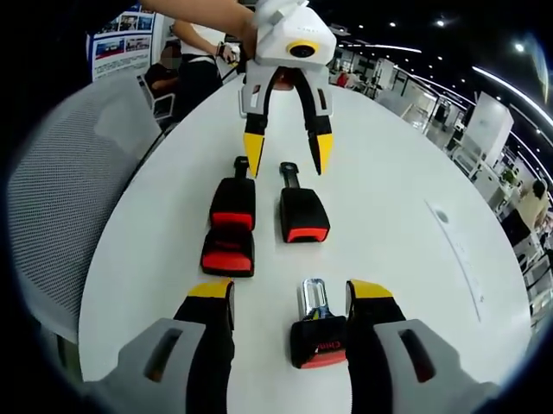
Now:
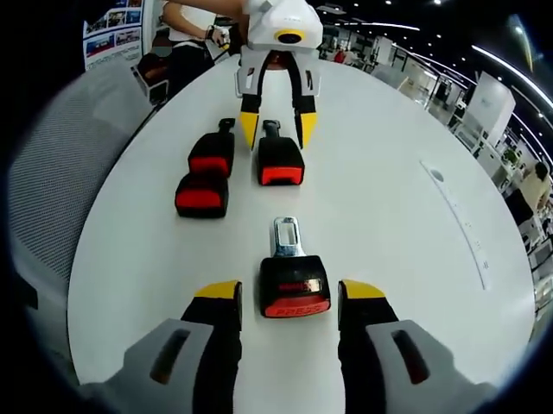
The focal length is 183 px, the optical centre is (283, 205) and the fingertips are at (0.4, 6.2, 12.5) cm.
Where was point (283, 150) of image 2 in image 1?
[307, 205]
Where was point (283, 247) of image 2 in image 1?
[312, 309]
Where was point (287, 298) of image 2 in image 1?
[316, 355]
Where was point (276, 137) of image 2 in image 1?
[297, 187]
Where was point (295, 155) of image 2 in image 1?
[319, 211]
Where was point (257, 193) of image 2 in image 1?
[282, 251]
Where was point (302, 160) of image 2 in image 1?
[326, 217]
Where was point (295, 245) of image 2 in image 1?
[322, 306]
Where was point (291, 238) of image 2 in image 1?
[318, 299]
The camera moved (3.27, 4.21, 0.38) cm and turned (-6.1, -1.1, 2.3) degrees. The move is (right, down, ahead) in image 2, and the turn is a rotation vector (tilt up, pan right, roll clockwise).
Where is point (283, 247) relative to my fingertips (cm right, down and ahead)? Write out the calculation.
Match in image 1: (312, 309)
Lens distortion: too large to triangulate
Depth by eye ~ 15.1 cm
Right of the camera ~ 0.1 cm
Down from the camera ~ 3.6 cm
Offset = (right, down, depth) - fingertips = (0.1, 3.6, 15.1) - (0.4, 6.2, 12.5) = (-0.3, -2.6, 2.6) cm
Would the fingertips close on that exact spot? no
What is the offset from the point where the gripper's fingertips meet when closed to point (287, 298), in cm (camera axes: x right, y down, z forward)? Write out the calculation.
Match in image 1: (316, 355)
Lens distortion: too large to triangulate
Depth by eye ~ 11.0 cm
Right of the camera ~ 0.3 cm
Down from the camera ~ 6.2 cm
Offset = (right, down, depth) - fingertips = (0.3, 6.2, 11.0) - (0.4, 6.2, 12.5) = (-0.1, 0.0, -1.5) cm
Would the fingertips close on that exact spot? yes
